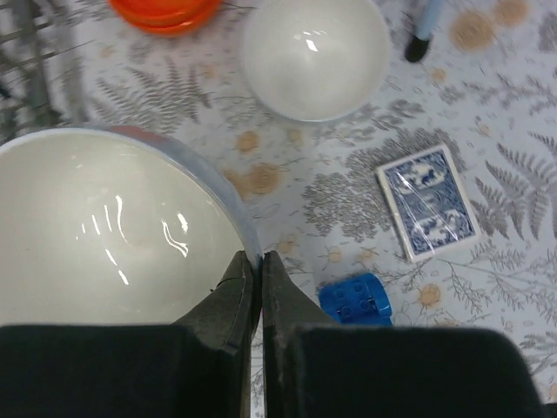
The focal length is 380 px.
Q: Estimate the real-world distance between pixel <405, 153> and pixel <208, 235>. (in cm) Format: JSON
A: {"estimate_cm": 24.7}
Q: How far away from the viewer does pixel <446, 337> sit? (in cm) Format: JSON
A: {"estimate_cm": 3.4}
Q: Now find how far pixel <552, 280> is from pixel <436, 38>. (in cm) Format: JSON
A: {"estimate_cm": 24.5}
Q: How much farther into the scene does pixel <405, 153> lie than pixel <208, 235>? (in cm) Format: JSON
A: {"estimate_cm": 18.7}
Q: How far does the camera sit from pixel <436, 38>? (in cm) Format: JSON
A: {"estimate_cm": 36.2}
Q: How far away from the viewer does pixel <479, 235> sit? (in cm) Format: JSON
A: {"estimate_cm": 33.1}
